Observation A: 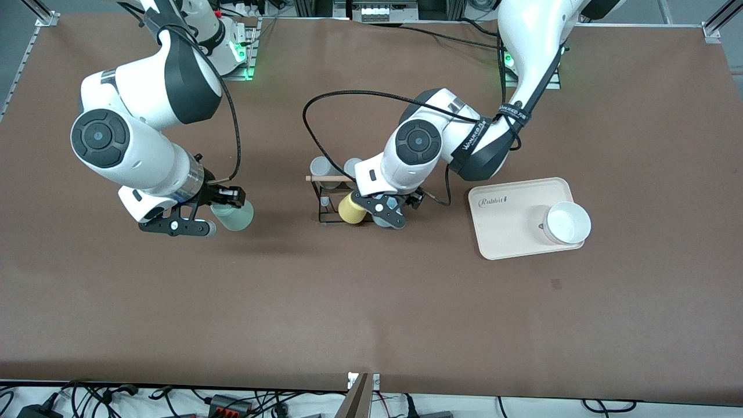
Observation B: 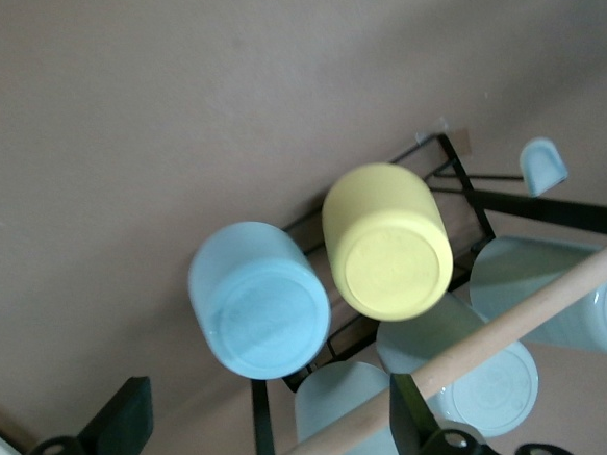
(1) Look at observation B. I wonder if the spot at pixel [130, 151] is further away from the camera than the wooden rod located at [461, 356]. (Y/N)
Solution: Y
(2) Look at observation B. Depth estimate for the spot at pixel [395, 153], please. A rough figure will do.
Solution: 14 inches
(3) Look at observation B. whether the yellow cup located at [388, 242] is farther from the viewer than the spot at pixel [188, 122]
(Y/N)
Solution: N
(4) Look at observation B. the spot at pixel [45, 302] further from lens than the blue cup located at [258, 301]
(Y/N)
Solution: Y
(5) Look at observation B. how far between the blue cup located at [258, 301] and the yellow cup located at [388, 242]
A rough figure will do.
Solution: 3 inches
